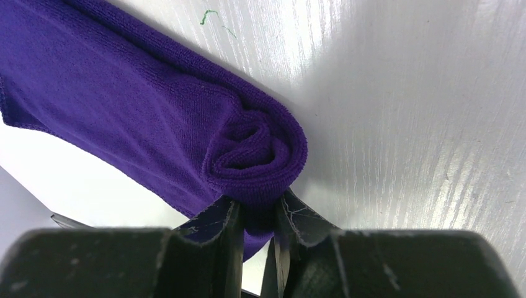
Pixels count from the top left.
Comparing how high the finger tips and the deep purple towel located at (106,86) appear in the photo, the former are lower.
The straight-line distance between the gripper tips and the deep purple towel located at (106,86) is 11 cm.
